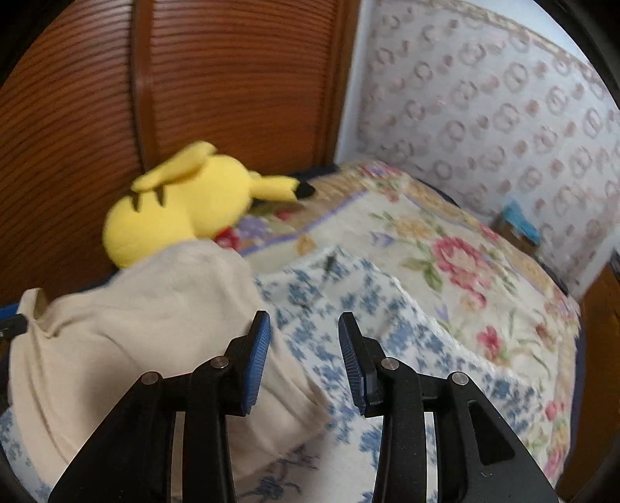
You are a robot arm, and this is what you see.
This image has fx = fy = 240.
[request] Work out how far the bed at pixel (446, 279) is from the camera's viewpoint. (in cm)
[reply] 61.2
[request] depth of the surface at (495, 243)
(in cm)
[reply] 76.6
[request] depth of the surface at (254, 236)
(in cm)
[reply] 54.1
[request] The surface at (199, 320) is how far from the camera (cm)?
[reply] 12.4
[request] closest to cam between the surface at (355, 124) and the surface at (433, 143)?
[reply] surface at (433, 143)
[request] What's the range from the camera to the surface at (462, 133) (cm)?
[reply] 117.3
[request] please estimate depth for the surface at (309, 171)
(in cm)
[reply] 92.1
